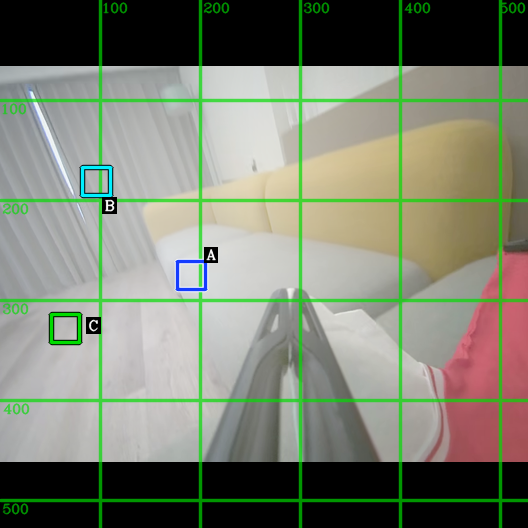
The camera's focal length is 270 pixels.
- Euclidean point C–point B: 181 cm
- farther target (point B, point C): Point B
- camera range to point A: 113 cm
